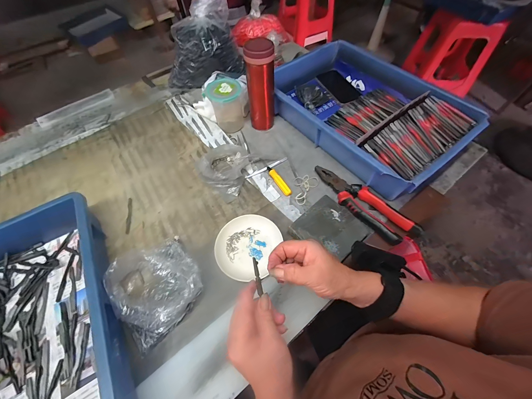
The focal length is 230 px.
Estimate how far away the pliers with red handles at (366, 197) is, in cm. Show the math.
Edges: (316, 165), (413, 235)
Physical size: about 23.6 cm
Size in the image = sqrt((413 - 316)^2 + (235 - 165)^2) = 120 px
Distance from the camera = focal length * physical size / size in the image = 230 * 23.6 / 120 = 45.2 cm
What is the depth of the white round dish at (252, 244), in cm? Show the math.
Edges: (215, 241), (283, 241)
Physical size: about 12.2 cm
Size in the image = 283 - 215 = 68 px
Distance from the camera = focal length * physical size / size in the image = 230 * 12.2 / 68 = 41.3 cm
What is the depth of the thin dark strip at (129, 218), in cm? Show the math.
Edges: (131, 198), (127, 234)
Physical size: about 7.5 cm
Size in the image = sqrt((131 - 127)^2 + (234 - 198)^2) = 36 px
Distance from the camera = focal length * physical size / size in the image = 230 * 7.5 / 36 = 47.9 cm
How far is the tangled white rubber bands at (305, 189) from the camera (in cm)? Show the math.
Edges: (304, 175), (304, 204)
Physical size: about 6.0 cm
Size in the image = 204 - 175 = 29 px
Distance from the camera = focal length * physical size / size in the image = 230 * 6.0 / 29 = 47.6 cm
